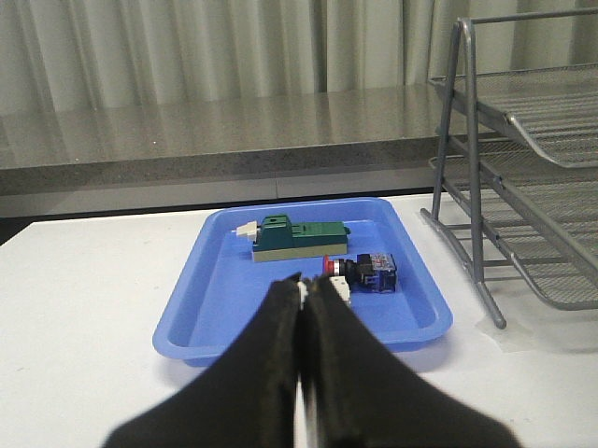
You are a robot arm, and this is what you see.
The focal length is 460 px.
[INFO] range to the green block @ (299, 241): 56.4 cm.
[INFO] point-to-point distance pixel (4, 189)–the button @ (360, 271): 61.3 cm.
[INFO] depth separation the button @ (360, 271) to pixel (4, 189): 26.8 cm.
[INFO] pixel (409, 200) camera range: 72.5 cm.
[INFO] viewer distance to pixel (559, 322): 42.2 cm.
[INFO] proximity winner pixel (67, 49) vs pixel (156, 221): Pixel (156, 221).
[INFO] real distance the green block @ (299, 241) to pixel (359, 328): 47.4 cm.
